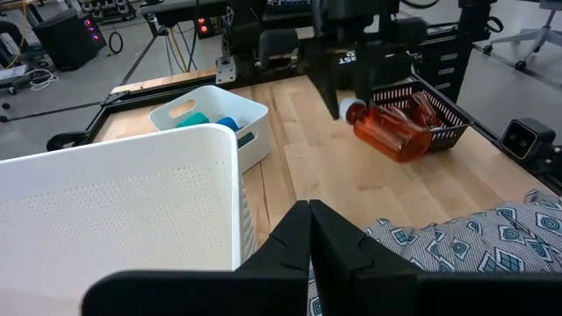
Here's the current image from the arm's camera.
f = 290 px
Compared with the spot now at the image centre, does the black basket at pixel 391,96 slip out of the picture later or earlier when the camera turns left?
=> earlier
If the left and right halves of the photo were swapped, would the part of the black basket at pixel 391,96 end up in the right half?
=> no
